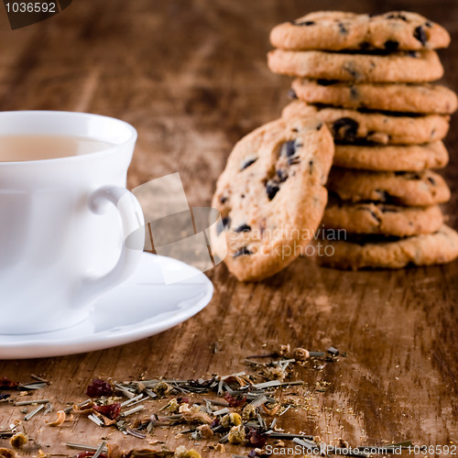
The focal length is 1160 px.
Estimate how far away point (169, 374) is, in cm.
41.9
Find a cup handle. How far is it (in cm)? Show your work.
Location: (128, 231)
Endpoints: (110, 288), (125, 188)
Span in the image = sqrt((125 - 110)^2 + (288 - 188)^2) = 101 px
True span: about 3.6 cm
Distance from the camera = focal length * true span / span in the image = 1160 * 3.6 / 101 = 41.3 cm
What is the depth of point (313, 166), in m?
0.490
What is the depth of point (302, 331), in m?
0.459
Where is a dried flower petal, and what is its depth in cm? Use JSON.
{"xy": [197, 418], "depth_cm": 38.3}
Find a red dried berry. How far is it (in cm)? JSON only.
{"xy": [109, 410], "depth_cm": 38.6}
